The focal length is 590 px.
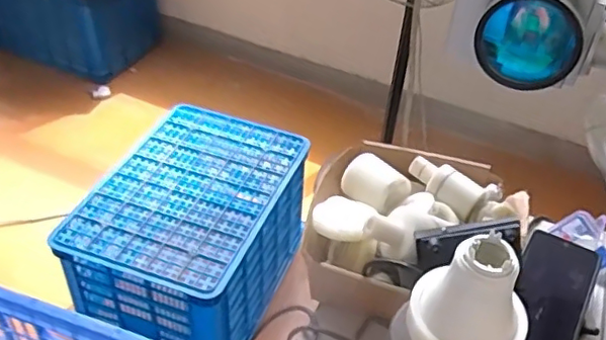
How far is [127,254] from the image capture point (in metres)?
1.327

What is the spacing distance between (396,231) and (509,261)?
11.88 inches

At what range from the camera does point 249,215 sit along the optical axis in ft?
4.712

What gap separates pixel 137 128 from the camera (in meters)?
2.115

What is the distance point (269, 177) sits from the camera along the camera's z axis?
1.529 m

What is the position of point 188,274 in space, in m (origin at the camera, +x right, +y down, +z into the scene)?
(-0.244, 0.225, 1.279)

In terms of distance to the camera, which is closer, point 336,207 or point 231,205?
point 336,207

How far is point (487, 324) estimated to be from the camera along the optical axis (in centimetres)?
29.4

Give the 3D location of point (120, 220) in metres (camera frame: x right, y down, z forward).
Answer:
(-0.422, 0.117, 1.399)

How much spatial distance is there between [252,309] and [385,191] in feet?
3.242

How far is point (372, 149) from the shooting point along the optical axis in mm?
752

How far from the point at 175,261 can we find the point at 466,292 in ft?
3.550

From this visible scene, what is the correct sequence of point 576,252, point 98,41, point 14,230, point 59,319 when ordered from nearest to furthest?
point 576,252, point 59,319, point 14,230, point 98,41

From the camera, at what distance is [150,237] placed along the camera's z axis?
1.374 m

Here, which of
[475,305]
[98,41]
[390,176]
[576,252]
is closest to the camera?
[475,305]

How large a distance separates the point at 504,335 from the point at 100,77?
2.705 meters

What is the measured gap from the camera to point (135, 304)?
1.382 m

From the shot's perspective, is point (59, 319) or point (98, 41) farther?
point (98, 41)

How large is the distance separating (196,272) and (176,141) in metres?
0.468

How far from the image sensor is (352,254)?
0.619m

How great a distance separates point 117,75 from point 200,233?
5.184ft

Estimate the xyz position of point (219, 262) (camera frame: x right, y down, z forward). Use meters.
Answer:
(-0.185, 0.205, 1.313)
